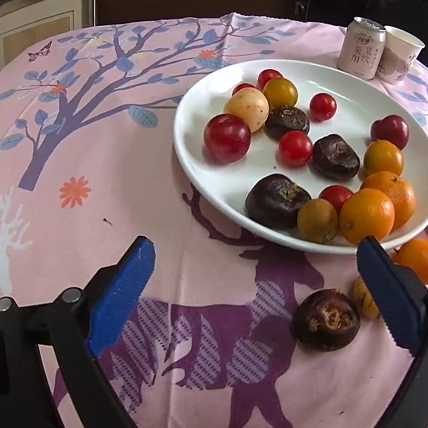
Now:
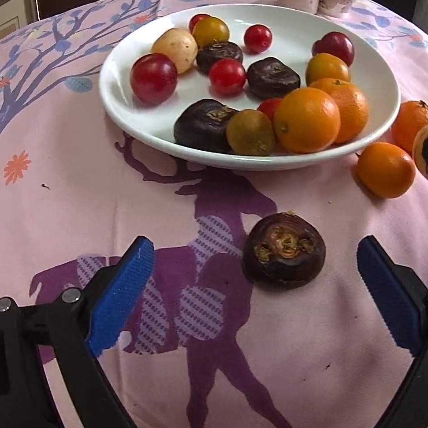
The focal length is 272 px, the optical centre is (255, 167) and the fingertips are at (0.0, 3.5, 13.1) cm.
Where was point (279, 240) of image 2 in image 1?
[327, 314]
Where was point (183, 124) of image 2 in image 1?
[255, 199]
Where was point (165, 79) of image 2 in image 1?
[239, 144]
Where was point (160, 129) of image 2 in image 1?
[229, 193]
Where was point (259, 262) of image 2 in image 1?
[308, 329]
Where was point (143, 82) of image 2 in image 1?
[218, 143]
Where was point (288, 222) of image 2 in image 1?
[336, 299]
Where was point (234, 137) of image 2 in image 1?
[304, 226]
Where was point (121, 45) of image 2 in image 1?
[193, 89]
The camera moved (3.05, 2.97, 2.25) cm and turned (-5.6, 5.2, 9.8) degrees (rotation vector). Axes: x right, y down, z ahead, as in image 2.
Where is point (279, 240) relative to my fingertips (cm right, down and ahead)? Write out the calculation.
Match in image 1: (327, 314)
Lens distortion: too large to triangulate
Estimated depth ≈ 12.8 cm
Right of the camera ≈ 1.2 cm
Down from the camera ≈ 3.6 cm
From the fingertips = (right, down, depth) - fingertips = (1.2, 3.6, 12.8) - (0.0, 3.5, 13.1) = (1.2, 0.1, -0.3) cm
Between the fingers? yes
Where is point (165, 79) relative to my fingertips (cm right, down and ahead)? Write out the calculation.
Match in image 1: (239, 144)
Lens distortion: too large to triangulate
Estimated depth ≈ 18.2 cm
Right of the camera ≈ -6.5 cm
Down from the camera ≈ -6.3 cm
From the fingertips = (right, down, depth) - fingertips = (-6.5, -6.3, 18.2) - (0.0, 3.5, 13.1) = (-6.5, -9.8, 5.1) cm
Between the fingers? no
